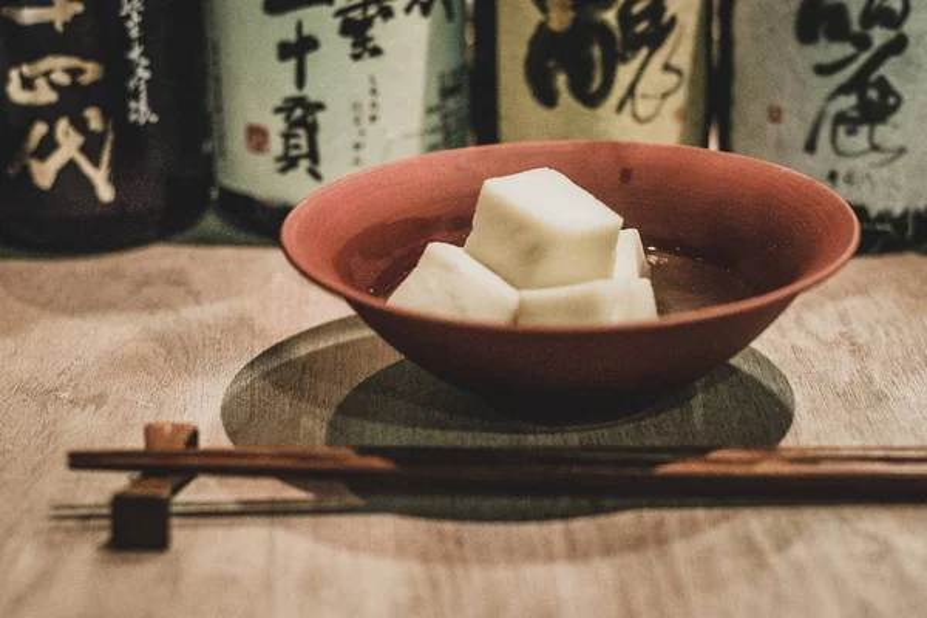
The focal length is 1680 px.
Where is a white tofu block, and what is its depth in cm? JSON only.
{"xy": [543, 230], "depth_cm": 43.8}
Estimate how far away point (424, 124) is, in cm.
60.4
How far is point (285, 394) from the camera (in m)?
0.49
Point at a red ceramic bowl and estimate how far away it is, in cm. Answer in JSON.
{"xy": [624, 178], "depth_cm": 50.9}
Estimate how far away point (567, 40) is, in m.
0.58
